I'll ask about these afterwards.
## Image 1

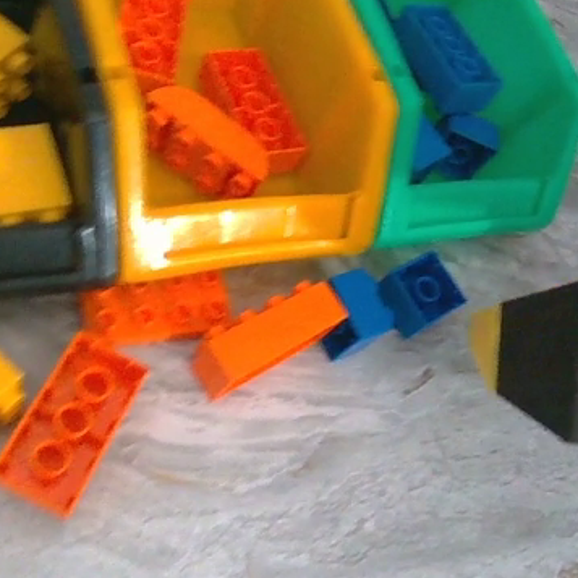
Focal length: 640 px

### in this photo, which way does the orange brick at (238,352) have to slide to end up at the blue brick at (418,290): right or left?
right

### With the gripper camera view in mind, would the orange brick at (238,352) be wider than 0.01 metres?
yes

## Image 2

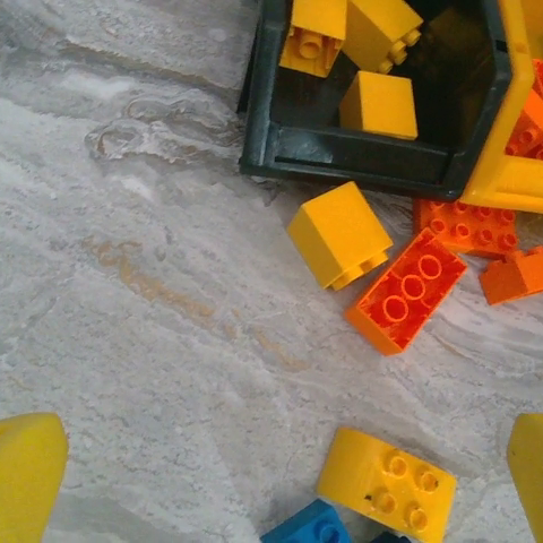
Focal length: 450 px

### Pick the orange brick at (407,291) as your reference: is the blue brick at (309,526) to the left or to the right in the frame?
left

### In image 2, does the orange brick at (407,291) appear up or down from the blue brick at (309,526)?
up

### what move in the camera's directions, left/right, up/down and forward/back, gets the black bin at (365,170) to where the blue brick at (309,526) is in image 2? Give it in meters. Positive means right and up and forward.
-0.031, -0.157, -0.043

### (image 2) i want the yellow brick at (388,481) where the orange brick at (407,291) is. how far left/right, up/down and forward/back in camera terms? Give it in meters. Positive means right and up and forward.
0.018, 0.082, 0.035

